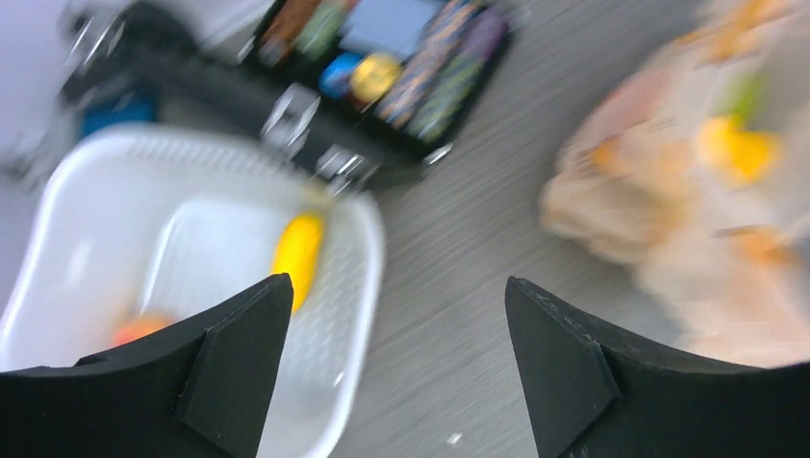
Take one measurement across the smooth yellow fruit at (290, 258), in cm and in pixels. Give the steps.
Real size ≈ 4.7 cm
Edge pixels: (275, 255), (316, 265)
Size in pixels = √((316 − 275)² + (265 − 255)²) = 42 px
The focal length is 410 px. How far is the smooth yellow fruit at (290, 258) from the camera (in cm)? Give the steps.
Depth = focal length × real size ÷ size in pixels = 410 × 4.7 ÷ 42 = 45.9 cm
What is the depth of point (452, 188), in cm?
49.8
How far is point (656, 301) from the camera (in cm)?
44.9
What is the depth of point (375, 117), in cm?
48.4
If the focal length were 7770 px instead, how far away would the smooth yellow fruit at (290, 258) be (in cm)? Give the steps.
Depth = focal length × real size ÷ size in pixels = 7770 × 4.7 ÷ 42 = 869.5 cm
